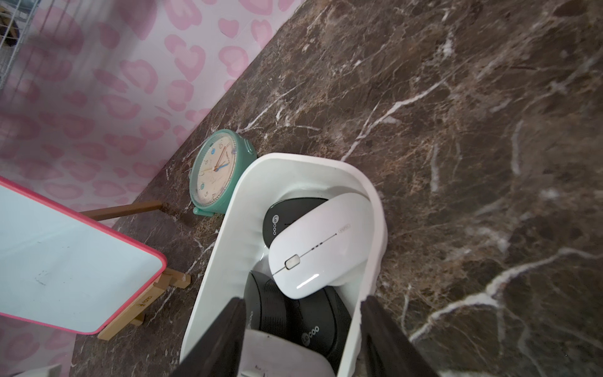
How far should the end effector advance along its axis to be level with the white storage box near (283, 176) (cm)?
About 15.5 centimetres.
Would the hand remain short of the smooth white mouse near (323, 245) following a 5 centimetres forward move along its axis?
Yes.
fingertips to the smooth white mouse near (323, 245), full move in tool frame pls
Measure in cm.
2.0 centimetres right; 3.2 centimetres down; 7.8 centimetres forward.
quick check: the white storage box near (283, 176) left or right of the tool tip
Left.
